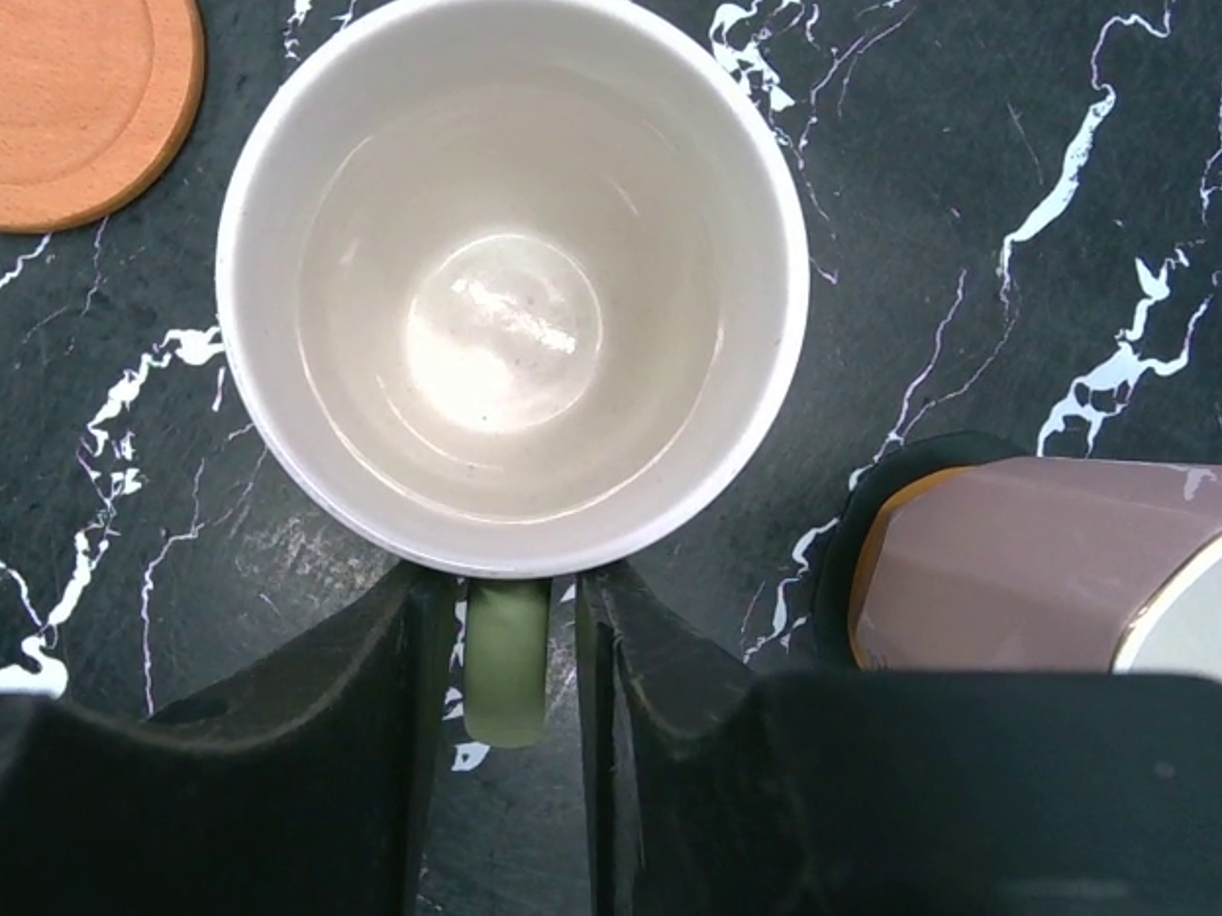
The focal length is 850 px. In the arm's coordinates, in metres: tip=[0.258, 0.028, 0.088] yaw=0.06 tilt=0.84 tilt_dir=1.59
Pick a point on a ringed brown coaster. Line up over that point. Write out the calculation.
Ringed brown coaster: pixel (12, 81)
Where the gripper would land: (510, 554)
Offset right in the image ≈ -0.120 m
Offset up in the image ≈ 0.106 m
Image right, in the arm's axes = (cos(yaw), sin(yaw)) = (cos(0.06), sin(0.06)) = (0.998, 0.060)
Image up, in the arm's axes = (-sin(yaw), cos(yaw)) = (-0.060, 0.998)
Move = offset right · image right + offset up · image up = -0.120 · (0.998, 0.060) + 0.106 · (-0.060, 0.998) = (-0.126, 0.099) m
New position = tip + move = (0.258, 0.028) + (-0.126, 0.099) = (0.132, 0.127) m
Length of the move = √((-0.126)² + 0.099²) = 0.160 m
Lined up before moving (within 0.02 m)? 0.160 ≥ 0.02, so no
